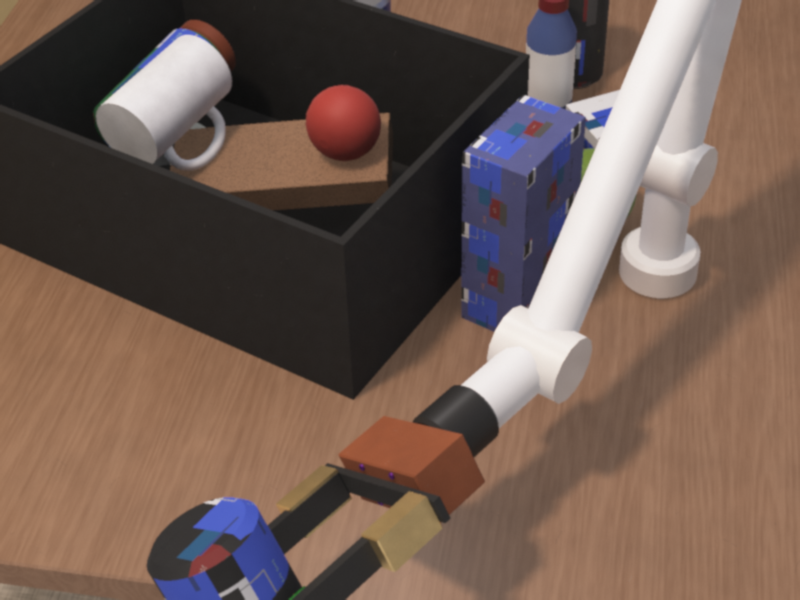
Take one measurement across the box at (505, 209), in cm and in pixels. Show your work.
True size ≈ 20.5 cm
Edge pixels: (462, 317), (547, 104)
Apparent size = √((547 - 462)² + (317 - 104)²) = 229 px
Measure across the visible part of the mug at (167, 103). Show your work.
True size ≈ 10.4 cm
Edge pixels: (140, 72), (214, 156)
Apparent size = √((214 - 140)² + (156 - 72)²) = 112 px
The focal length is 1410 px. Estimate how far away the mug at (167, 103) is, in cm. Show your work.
Distance = focal length × true size / apparent size = 1410 × 10.4 / 112 = 130.9 cm
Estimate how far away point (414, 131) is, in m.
1.374
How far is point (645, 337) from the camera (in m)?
1.226
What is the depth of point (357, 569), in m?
0.890
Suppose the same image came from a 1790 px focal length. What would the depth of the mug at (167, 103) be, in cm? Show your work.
Distance = focal length × true size / apparent size = 1790 × 10.4 / 112 = 166.2 cm
